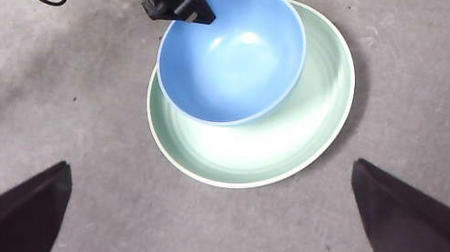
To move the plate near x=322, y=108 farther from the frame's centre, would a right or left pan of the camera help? left
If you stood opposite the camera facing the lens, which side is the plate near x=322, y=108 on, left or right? left
